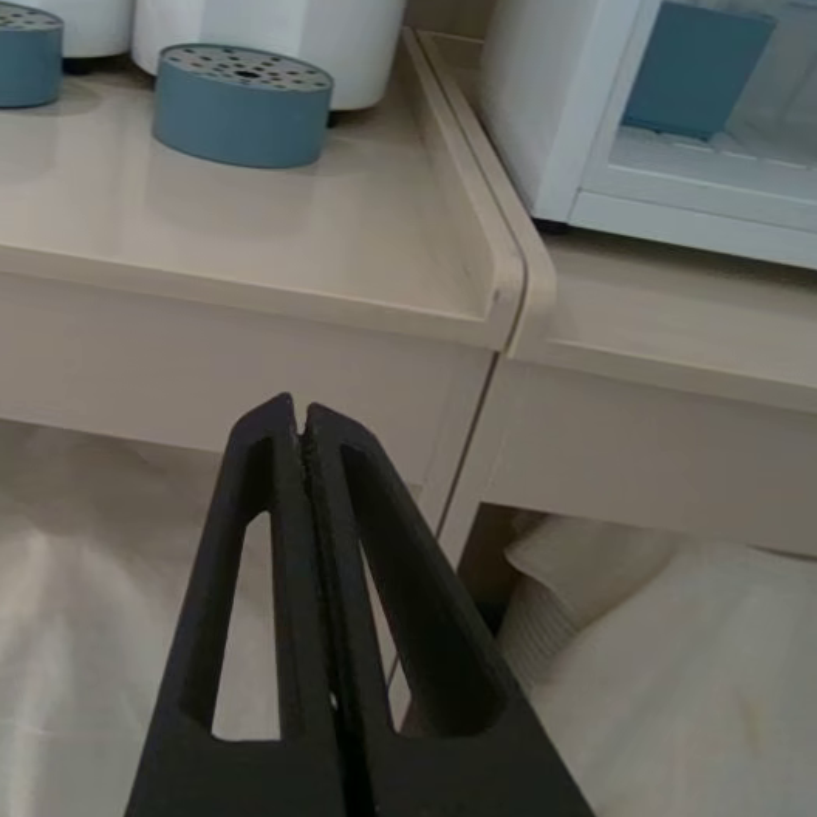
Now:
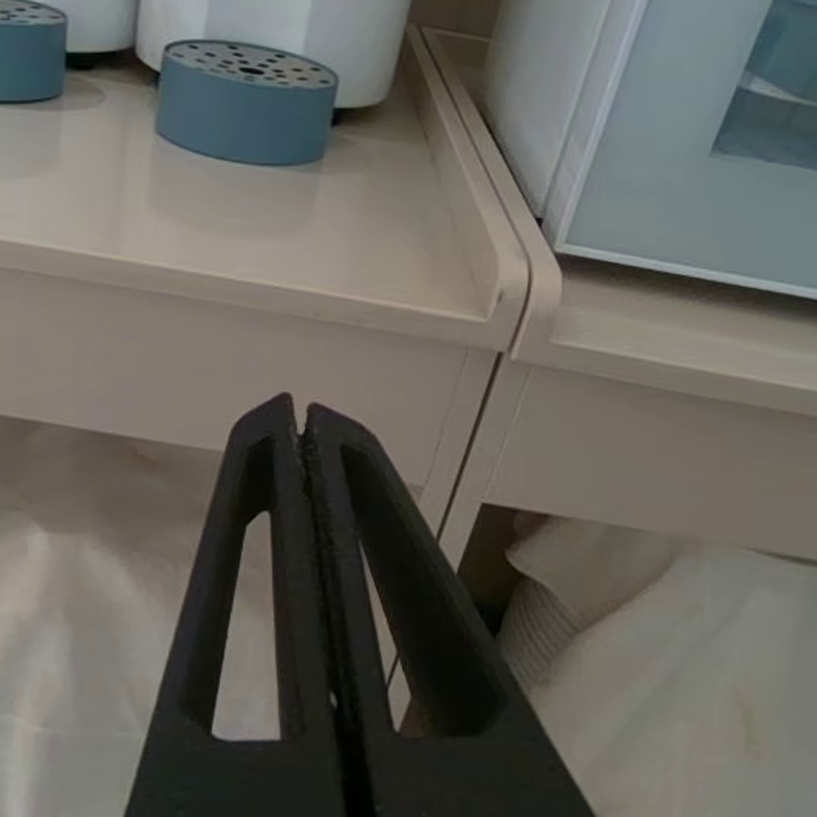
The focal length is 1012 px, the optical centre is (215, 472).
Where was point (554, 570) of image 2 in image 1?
[553, 568]
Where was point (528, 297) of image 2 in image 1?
[523, 297]
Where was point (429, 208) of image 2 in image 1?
[424, 208]
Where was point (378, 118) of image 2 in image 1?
[373, 120]
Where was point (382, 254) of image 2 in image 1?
[378, 255]
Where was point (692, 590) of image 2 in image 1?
[691, 587]
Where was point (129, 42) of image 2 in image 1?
[125, 47]
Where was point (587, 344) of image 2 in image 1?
[582, 342]
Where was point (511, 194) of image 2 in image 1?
[506, 194]
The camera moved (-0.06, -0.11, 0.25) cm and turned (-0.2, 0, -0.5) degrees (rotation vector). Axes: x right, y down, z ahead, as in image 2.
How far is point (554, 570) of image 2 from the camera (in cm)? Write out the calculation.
Match in image 1: (553, 568)
Lens distortion: small
With the camera's turn undone = (553, 568) rotated by (0.2, 0, 0.5) degrees = (552, 567)
Parallax in y = 567 - 570 = -3 px, too small to triangulate
Estimated depth ≈ 78.6 cm
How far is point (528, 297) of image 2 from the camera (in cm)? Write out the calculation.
Match in image 1: (523, 297)
Lens distortion: small
With the camera's turn undone = (523, 297) rotated by (0.2, 0, 0.5) degrees = (525, 296)
Parallax in x = 525 - 528 = -3 px, too small to triangulate
Estimated depth ≈ 48.7 cm
